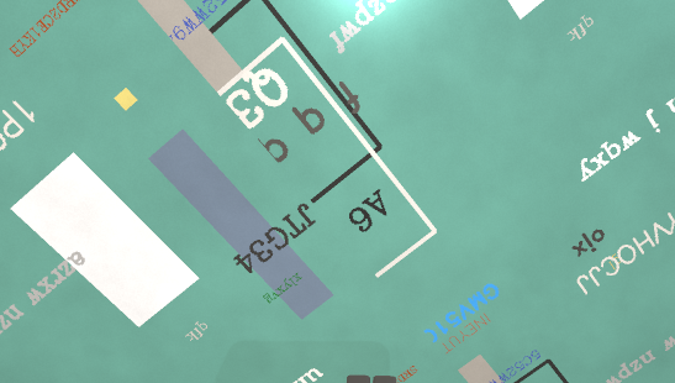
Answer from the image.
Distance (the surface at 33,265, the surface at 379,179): 183 mm
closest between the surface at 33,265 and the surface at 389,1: the surface at 389,1
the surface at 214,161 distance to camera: 212 mm
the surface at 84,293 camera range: 229 mm
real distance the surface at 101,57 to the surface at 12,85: 44 mm
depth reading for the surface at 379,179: 212 mm
